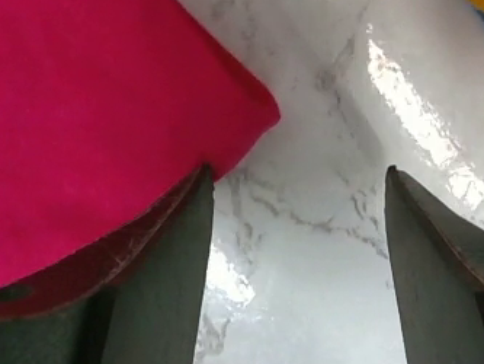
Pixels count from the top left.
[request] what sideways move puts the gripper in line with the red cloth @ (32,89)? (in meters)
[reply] Left by 0.067 m
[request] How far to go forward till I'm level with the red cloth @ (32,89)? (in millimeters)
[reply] About 15 mm
